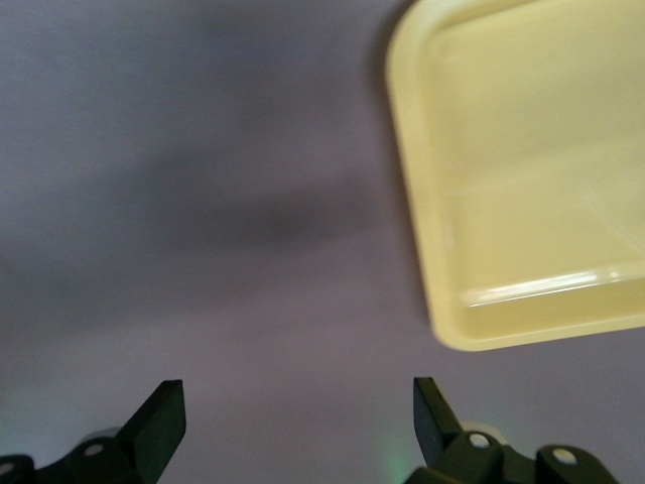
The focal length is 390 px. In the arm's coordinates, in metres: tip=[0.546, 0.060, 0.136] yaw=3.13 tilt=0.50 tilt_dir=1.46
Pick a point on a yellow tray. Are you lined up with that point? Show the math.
Yellow tray: pixel (518, 96)
Where the gripper would land: (318, 213)
Offset right in the picture ≈ 0.120 m
Offset up in the picture ≈ 0.082 m
Picture right, in the arm's axes = (cos(yaw), sin(yaw)) = (cos(3.13), sin(3.13)) = (-1.000, 0.012)
Picture up, in the arm's axes = (-sin(yaw), cos(yaw)) = (-0.012, -1.000)
Move = offset right · picture right + offset up · picture up = 0.120 · (-1.000, 0.012) + 0.082 · (-0.012, -1.000) = (-0.121, -0.081) m
New position = tip + move = (0.546, 0.060) + (-0.121, -0.081) = (0.425, -0.021) m
Distance to move = √((-0.121)² + (-0.081)²) = 0.146 m
Lined up (within 0.02 m)? 0.146 ≥ 0.02, so no
